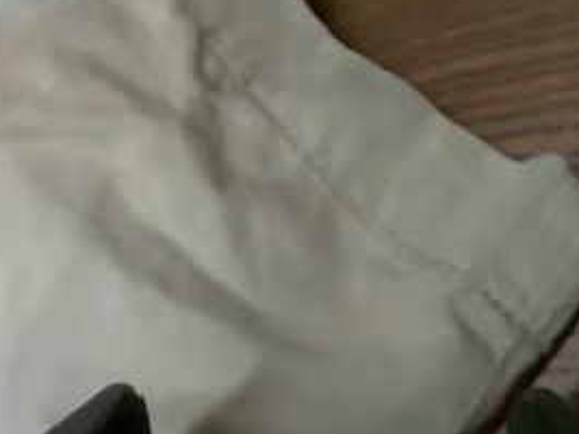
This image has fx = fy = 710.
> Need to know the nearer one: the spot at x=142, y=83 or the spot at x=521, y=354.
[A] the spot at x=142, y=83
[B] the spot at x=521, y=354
[B] the spot at x=521, y=354
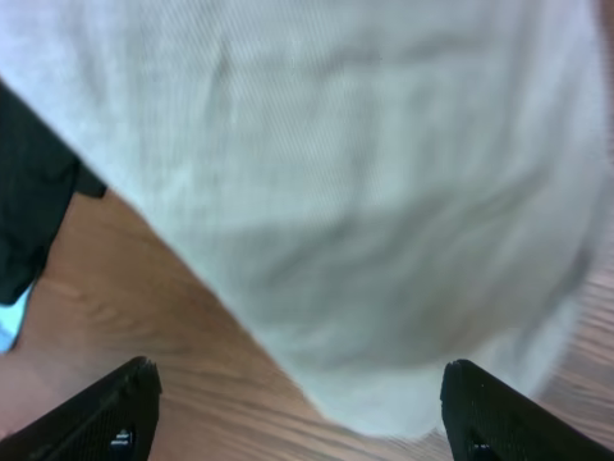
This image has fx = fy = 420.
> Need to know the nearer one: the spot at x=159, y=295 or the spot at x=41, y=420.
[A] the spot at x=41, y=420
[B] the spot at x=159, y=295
[A] the spot at x=41, y=420
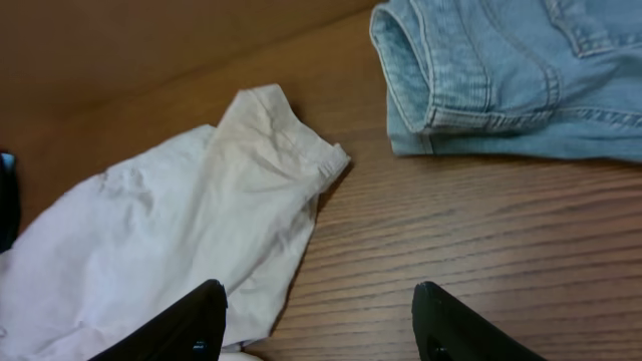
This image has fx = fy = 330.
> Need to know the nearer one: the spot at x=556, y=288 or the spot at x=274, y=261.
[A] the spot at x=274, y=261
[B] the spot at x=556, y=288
[B] the spot at x=556, y=288
